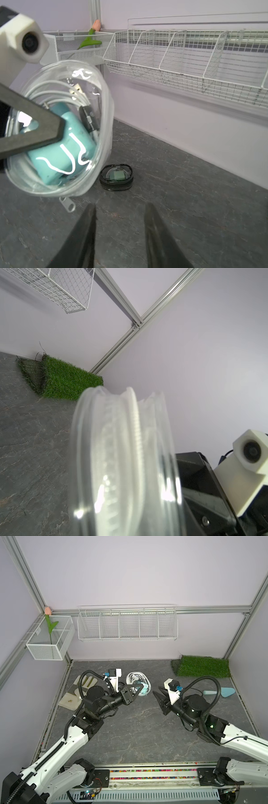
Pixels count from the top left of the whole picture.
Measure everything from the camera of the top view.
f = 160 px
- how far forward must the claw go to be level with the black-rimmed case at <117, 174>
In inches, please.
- 12.1 inches
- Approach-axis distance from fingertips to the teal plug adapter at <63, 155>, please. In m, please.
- 0.019 meters
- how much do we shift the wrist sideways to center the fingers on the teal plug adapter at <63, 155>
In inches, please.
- 1.4 inches left
